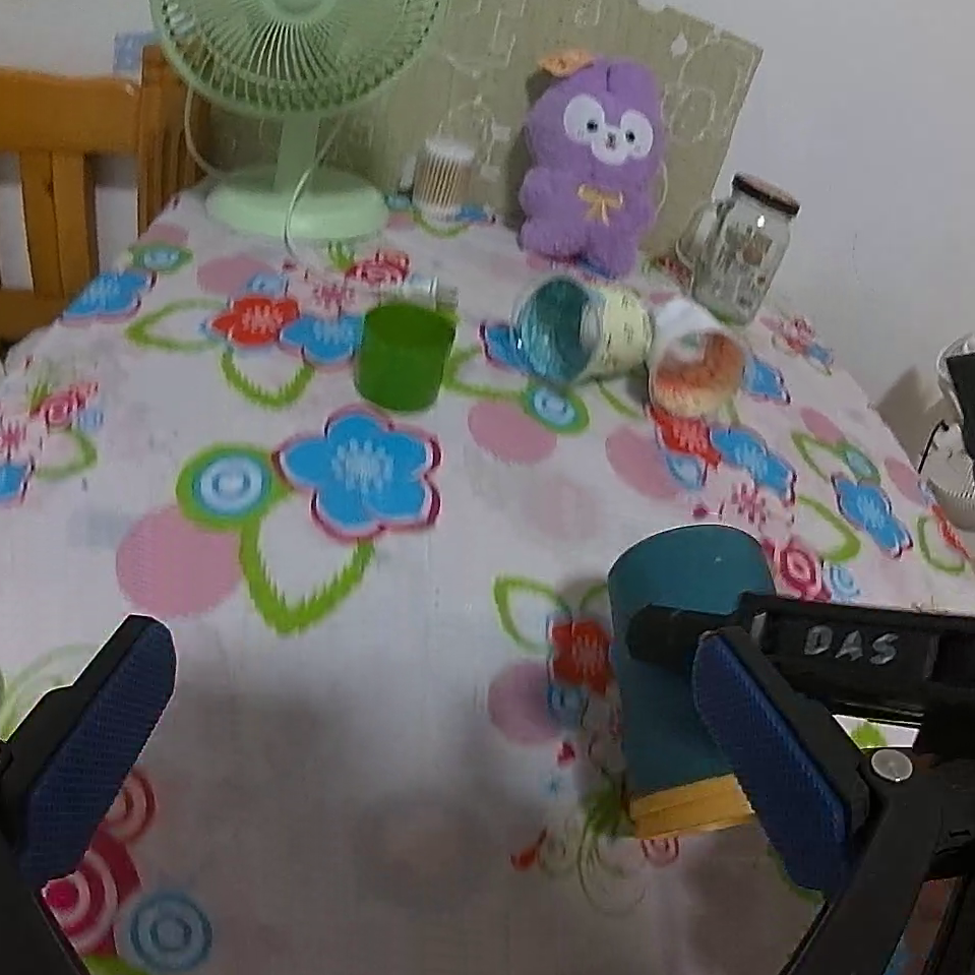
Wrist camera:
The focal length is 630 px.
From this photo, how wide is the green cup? 5 cm
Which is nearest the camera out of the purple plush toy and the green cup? The green cup
